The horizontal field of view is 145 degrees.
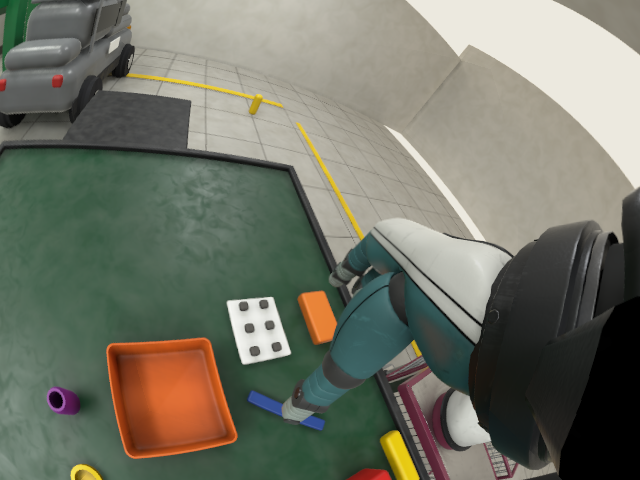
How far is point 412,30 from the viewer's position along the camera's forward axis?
403.9 centimetres

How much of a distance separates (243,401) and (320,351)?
6.06 inches

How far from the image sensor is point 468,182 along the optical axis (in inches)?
206.64

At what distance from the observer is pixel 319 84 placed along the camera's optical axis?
477.5 centimetres

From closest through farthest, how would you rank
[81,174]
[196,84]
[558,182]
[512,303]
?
[512,303] → [81,174] → [196,84] → [558,182]

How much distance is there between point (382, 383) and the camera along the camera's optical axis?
0.386 metres

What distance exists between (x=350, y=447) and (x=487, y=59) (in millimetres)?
7742

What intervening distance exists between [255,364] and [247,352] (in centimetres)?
2.2

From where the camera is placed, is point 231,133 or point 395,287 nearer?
point 395,287

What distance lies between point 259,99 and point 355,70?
10.922ft

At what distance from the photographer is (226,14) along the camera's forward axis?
2874 mm

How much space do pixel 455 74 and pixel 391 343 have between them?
25.504 ft

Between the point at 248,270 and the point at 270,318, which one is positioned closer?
the point at 270,318

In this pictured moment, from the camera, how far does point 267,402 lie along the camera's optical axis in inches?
11.26

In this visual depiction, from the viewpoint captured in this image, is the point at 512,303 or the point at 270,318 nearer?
the point at 512,303

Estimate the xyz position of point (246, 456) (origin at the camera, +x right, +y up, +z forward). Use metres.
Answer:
(-0.094, -0.276, 0.228)

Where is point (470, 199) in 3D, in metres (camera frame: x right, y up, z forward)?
(3.582, 0.964, 5.225)

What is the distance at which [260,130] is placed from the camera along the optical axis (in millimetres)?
2618

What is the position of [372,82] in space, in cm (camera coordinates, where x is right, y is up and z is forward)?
(124.3, 372.9, 508.9)

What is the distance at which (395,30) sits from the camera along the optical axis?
13.100ft

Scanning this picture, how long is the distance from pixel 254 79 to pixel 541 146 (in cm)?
598.9

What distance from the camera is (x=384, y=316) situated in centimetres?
8.4

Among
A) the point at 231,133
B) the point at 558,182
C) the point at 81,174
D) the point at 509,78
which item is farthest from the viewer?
the point at 509,78
